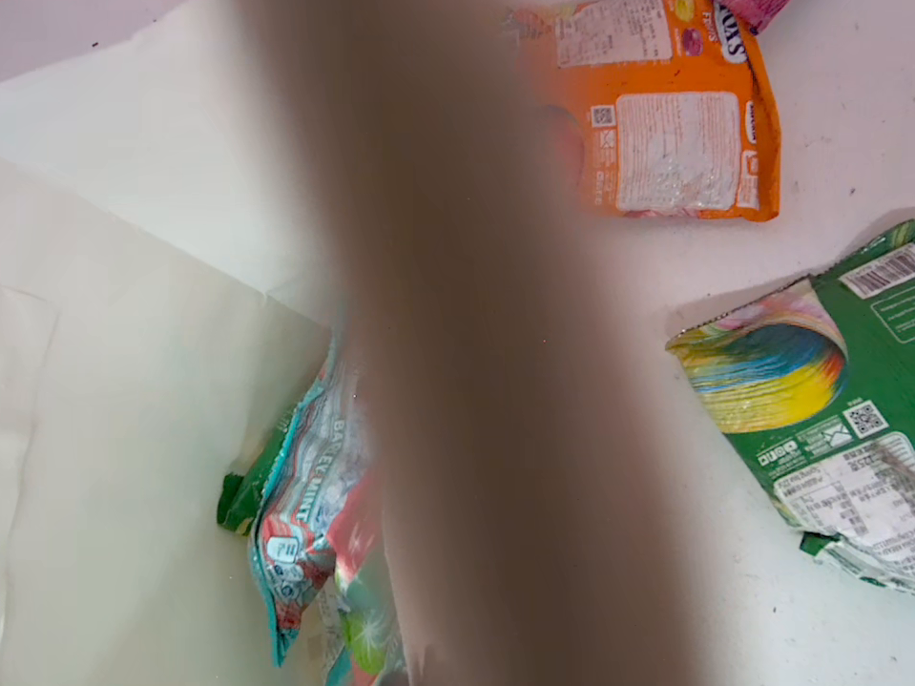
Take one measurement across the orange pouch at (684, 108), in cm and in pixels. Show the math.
Physical size ~ 12.0 cm
Edge pixels: (544, 129), (772, 95)
Apparent size = sqrt((772 - 544)**2 + (129 - 95)**2) = 231 px
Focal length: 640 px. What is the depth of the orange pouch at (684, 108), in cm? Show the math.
Depth = focal length * physical size / apparent size = 640 * 12.0 / 231 = 33.2 cm
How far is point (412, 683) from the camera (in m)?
0.088
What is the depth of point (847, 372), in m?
0.280
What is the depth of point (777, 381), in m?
0.290
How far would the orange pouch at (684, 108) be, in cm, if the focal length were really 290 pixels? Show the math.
Depth = focal length * physical size / apparent size = 290 * 12.0 / 231 = 15.1 cm
